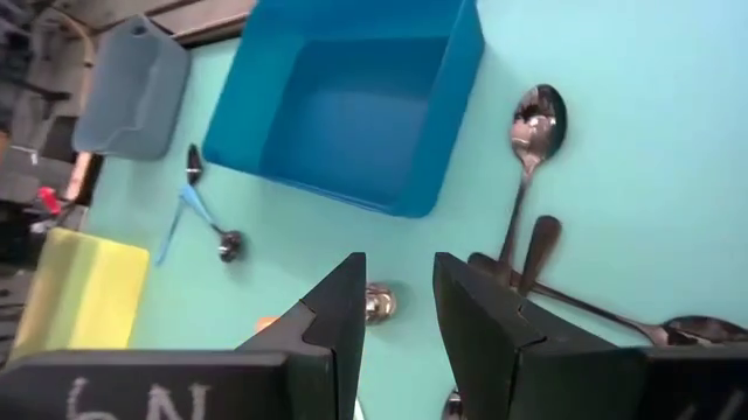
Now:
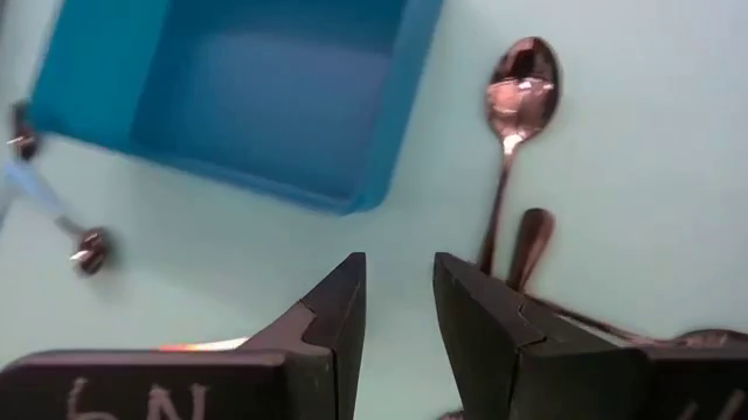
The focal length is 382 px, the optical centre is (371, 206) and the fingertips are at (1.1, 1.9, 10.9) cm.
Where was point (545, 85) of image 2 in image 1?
[550, 121]
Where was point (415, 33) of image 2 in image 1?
[453, 83]
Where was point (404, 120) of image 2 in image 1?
[446, 148]
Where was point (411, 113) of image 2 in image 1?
[453, 143]
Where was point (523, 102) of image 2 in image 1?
[532, 134]
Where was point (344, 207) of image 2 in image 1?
[389, 212]
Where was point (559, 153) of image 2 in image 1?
[566, 173]
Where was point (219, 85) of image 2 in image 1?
[317, 124]
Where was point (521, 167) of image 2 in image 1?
[536, 184]
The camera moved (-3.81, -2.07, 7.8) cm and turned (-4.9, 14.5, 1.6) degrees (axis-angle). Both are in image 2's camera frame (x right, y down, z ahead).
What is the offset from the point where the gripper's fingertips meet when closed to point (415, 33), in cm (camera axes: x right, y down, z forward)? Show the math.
Match in image 1: (453, 83)
Lens distortion: small
Corrected for the turn = (453, 83) rotated by (4.9, -14.5, -1.6) degrees = (352, 48)
Disparity in x = 352 - 415 = -63 px
Pixels from centre = 352 - 371 = -19 px
Depth = (focal length · move right - pixels from centre · move ahead) / disparity = (382 · (-3.81) - (-19) · 7.8) / (-63) = (-1455.42 - (-148.2)) / (-63) = -1307.22 / (-63) = 20.7 cm
Right of the camera = (x - centre x) · depth / focal length = (415 - 371) · 20.7 / 382 = 2.4 cm
Down from the camera = (y - centre y) · depth / focal length = (33 - 206) · 20.7 / 382 = -9.4 cm
Offset = (right, down, depth) - fingertips = (2.4, -9.4, 20.7) - (1.1, 1.9, 10.9) = (1.3, -11.3, 9.8) cm
Is that point where the fingertips would close? no
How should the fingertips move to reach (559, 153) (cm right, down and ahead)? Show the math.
Match in image 1: (566, 173)
Lens distortion: small
Corrected for the turn = (566, 173) rotated by (4.9, -14.5, -1.6) degrees = (456, 140)
Disparity in x = 456 - 559 = -103 px
Pixels from centre = 456 - 371 = 85 px
Depth = (focal length · move right - pixels from centre · move ahead) / disparity = (382 · (-3.81) - 85 · 7.8) / (-103) = (-1455.42 - 663) / (-103) = -2118.42 / (-103) = 20.6 cm
Right of the camera = (x - centre x) · depth / focal length = (559 - 371) · 20.6 / 382 = 10.1 cm
Down from the camera = (y - centre y) · depth / focal length = (153 - 206) · 20.6 / 382 = -2.9 cm
Offset = (right, down, depth) - fingertips = (10.1, -2.9, 20.6) - (1.1, 1.9, 10.9) = (9.0, -4.8, 9.7) cm
Is that point where the fingertips would close? no
